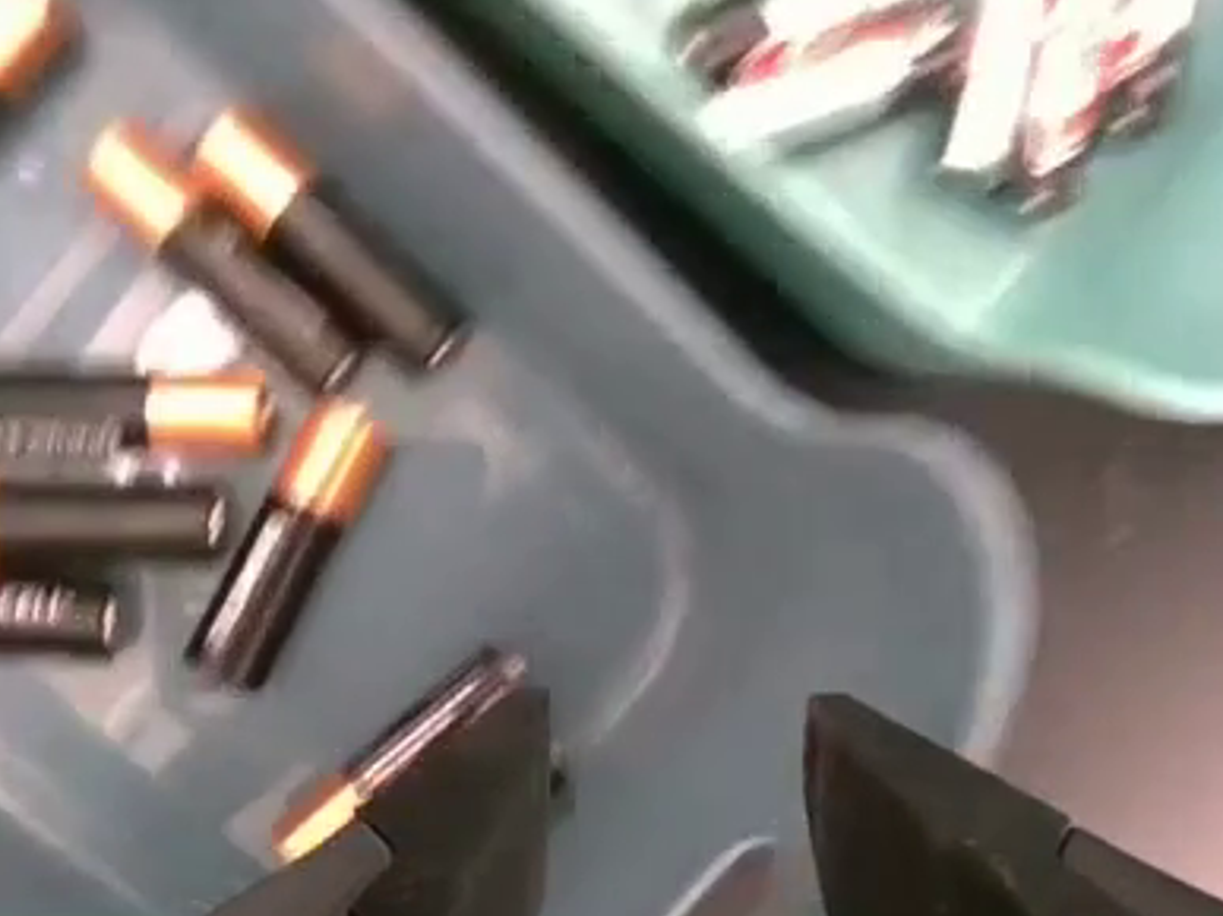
To reach the horizontal middle of the picture, the copper-topped battery located at (254, 175) must slide right.
Horizontal move in the image needed to bring the teal bin located at (1202, 301) to the copper-topped battery located at (254, 175): left.
